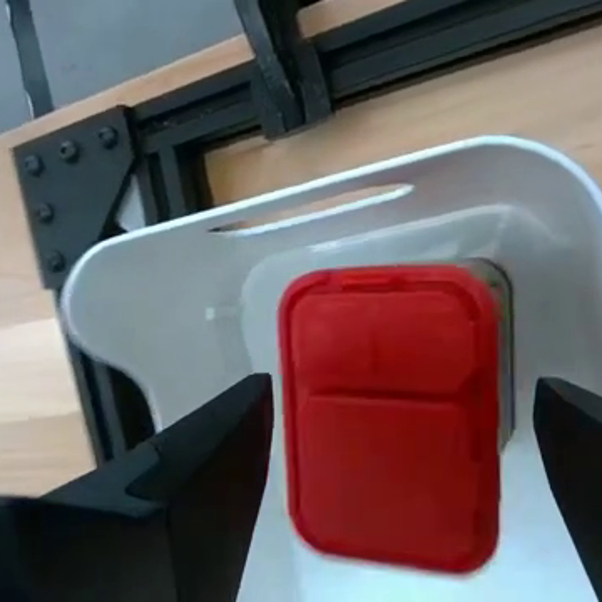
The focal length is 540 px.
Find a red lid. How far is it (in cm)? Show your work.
Location: (390, 328)
Endpoints: (389, 266), (389, 562)
Size in pixels = 562 - 266 = 296 px
Real size: about 6.7 cm
Distance from the camera = focal length * real size / size in pixels = 540 * 6.7 / 296 = 12.2 cm
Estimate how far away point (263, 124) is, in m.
0.197
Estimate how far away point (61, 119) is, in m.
0.236
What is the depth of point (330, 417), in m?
0.124
